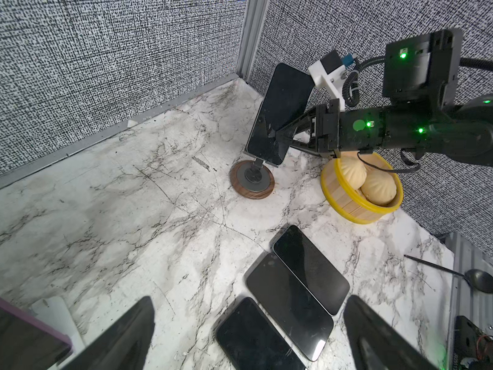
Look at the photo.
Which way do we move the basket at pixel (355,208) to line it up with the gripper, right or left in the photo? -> Left
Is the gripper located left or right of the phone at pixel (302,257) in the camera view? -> Left
